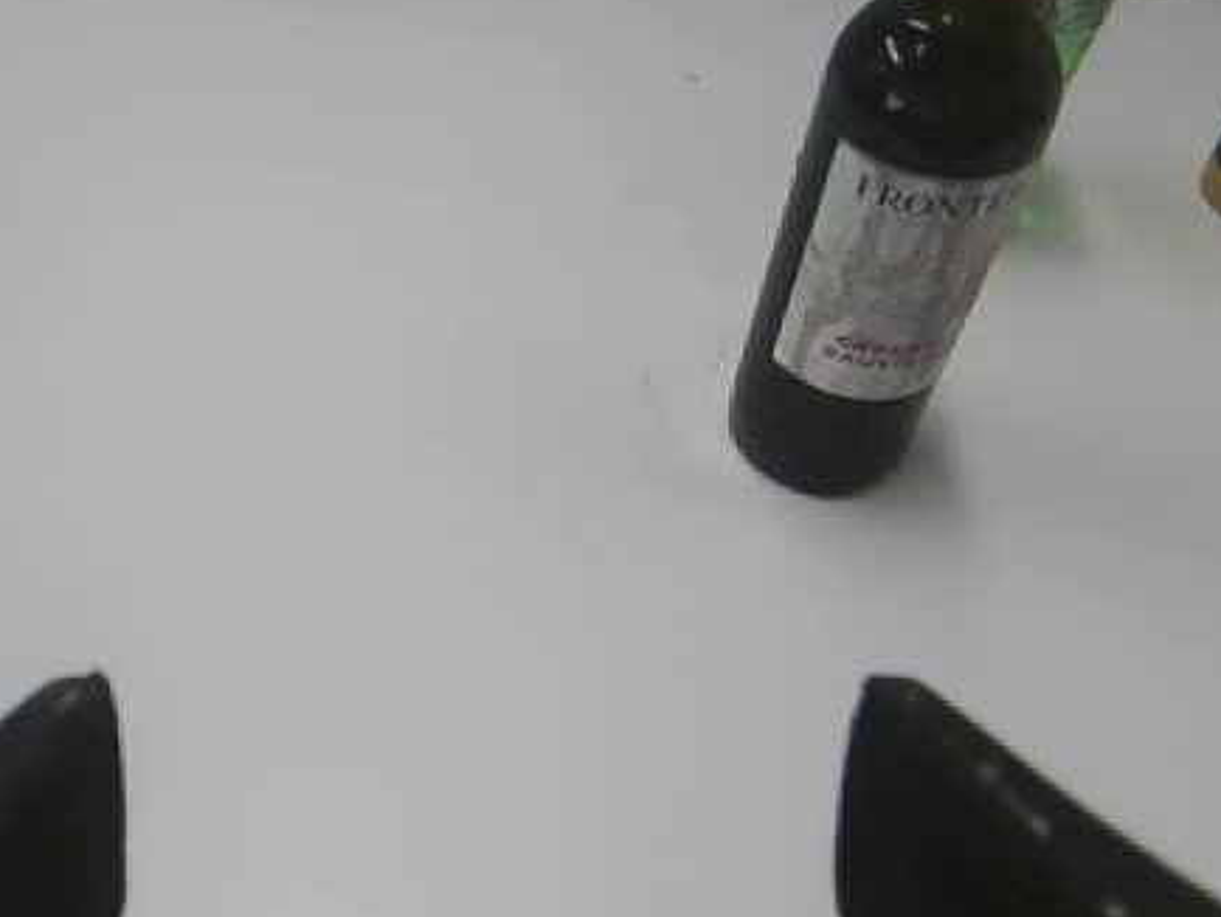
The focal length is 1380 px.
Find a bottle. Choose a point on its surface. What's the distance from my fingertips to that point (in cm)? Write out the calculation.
Where the fingertips would meet: pixel (481, 786), depth ≈ 12.0 cm
Bottle: pixel (938, 102), depth ≈ 34.4 cm
Forward = object depth - fingertip depth = 34.4 - 12.0 = 22.4 cm
Right of the fingertips ≈ 11.7 cm
Down from the fingertips ≈ -10.9 cm
Distance = √(forward² + right² + down²) = √(22.4² + 11.7² + (-10.9)²) = 27.5 cm
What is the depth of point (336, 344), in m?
0.505
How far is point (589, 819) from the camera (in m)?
0.378
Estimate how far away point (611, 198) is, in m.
0.574
